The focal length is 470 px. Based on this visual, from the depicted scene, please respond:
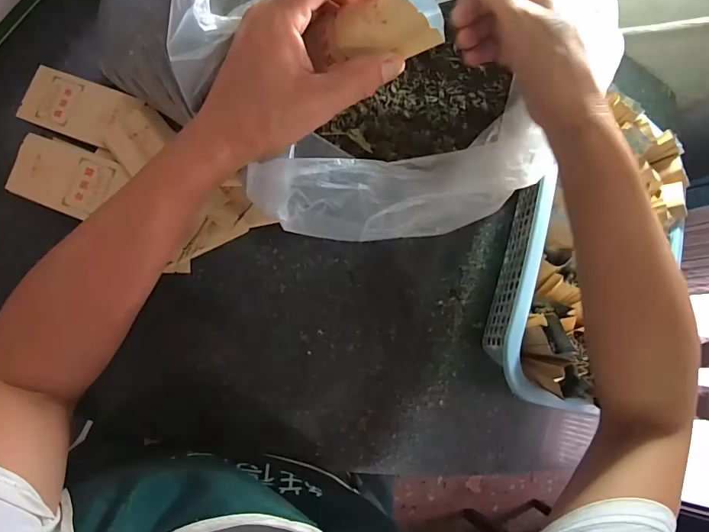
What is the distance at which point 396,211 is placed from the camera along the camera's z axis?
27.1 centimetres

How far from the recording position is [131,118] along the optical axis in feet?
1.070

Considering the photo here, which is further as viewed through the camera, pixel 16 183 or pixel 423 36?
pixel 16 183

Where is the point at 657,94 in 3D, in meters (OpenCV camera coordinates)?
(0.513, -0.251, 0.619)

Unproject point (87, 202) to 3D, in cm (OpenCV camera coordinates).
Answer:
(-20.0, -4.2, 30.9)

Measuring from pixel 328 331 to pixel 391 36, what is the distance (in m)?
0.252

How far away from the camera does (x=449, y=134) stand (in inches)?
12.69

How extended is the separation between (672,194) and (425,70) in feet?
1.128

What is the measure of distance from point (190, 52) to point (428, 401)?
0.363 metres

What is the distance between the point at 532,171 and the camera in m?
0.312

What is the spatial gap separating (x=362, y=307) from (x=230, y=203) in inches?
5.85

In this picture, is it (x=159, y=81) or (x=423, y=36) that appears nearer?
(x=423, y=36)

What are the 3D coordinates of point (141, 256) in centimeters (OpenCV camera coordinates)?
(-12.5, -0.2, 25.9)

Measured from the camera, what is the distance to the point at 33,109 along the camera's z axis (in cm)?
30.7

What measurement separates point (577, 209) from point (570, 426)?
1.158 feet

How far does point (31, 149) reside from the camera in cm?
29.8

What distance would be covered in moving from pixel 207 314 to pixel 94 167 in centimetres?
14.8

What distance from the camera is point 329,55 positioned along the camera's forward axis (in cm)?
26.3

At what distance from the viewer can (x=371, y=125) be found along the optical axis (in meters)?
0.301

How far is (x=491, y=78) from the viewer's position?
335 mm
